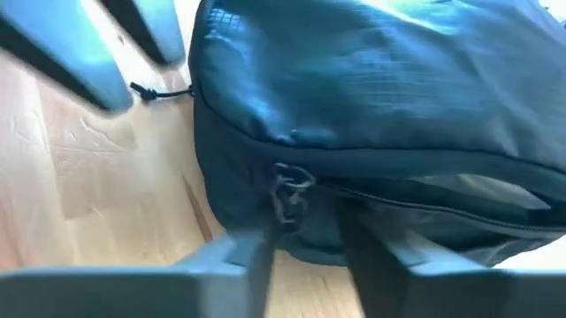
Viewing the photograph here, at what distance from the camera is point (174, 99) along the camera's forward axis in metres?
0.202

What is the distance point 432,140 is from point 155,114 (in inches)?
6.66

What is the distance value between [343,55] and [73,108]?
0.560ft

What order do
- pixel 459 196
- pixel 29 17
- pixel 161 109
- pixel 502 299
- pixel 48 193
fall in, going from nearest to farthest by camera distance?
pixel 502 299, pixel 29 17, pixel 459 196, pixel 48 193, pixel 161 109

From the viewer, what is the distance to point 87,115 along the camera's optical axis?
0.583 ft

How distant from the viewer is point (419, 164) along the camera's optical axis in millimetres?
86

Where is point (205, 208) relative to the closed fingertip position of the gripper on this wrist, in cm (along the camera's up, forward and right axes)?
(-1.0, 5.6, -5.5)

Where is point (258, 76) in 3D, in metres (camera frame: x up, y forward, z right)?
(0.030, 0.103, -0.009)

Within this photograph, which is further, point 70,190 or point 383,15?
point 70,190

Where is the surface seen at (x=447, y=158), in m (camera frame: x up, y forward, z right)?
(0.000, 0.085, 0.049)

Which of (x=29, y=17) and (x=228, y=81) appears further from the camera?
(x=228, y=81)

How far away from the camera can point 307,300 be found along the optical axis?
0.502ft

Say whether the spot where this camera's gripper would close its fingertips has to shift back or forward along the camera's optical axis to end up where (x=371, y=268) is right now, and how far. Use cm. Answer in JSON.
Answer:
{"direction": "back", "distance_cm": 3.4}

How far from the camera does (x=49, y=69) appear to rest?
75 millimetres

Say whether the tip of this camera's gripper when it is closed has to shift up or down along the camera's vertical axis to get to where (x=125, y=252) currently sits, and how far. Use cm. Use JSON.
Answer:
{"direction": "down", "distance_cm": 2.8}

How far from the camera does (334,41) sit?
10.3 cm

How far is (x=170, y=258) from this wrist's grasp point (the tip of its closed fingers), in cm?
8.4

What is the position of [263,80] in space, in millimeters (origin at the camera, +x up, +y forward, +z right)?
(28, 102, -7)

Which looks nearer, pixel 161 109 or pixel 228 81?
pixel 228 81

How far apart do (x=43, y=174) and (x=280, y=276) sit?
139 mm

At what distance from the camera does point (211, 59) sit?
10.5 cm

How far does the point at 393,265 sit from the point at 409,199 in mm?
36

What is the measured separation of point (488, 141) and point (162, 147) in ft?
0.544

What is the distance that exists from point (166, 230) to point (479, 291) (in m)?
0.146

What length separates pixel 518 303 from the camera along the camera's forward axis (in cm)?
3.5

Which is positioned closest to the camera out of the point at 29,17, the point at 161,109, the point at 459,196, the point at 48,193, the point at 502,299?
the point at 502,299

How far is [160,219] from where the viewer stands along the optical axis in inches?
6.13
